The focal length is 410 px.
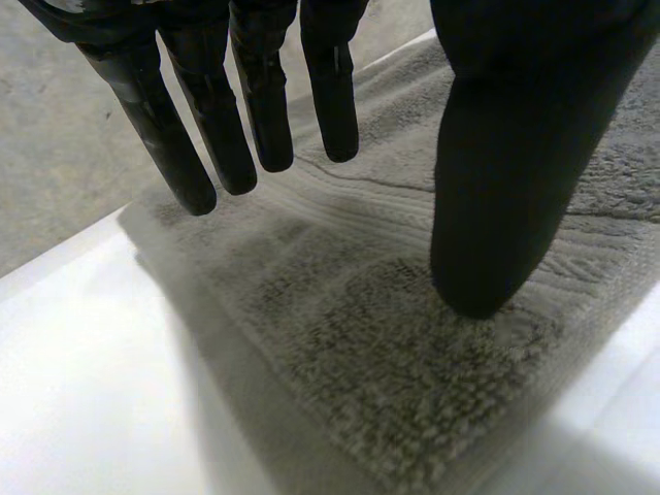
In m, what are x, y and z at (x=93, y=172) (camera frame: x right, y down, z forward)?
(-0.290, -0.096, 0.490)

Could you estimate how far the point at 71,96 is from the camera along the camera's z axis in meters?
0.463

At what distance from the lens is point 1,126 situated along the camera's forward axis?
43.9cm

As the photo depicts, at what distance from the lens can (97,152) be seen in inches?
19.21

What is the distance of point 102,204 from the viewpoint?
1.652 feet

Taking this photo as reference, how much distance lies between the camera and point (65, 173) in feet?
1.566

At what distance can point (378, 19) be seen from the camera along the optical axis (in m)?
0.628

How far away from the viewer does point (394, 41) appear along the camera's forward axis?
25.62 inches

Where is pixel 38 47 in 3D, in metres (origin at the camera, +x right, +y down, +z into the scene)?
(-0.319, -0.222, 0.439)

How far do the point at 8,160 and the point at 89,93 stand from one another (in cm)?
11.6

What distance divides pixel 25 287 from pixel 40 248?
0.395 feet

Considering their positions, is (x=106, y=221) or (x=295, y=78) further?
(x=295, y=78)

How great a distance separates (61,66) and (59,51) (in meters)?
0.016

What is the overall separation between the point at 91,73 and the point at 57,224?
18.3 centimetres

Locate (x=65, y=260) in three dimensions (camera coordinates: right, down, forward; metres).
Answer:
(-0.267, 0.009, 0.404)

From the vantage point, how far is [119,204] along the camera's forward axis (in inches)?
20.16

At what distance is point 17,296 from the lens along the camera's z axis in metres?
0.362

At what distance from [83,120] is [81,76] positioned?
48 millimetres

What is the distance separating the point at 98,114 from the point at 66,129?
39mm
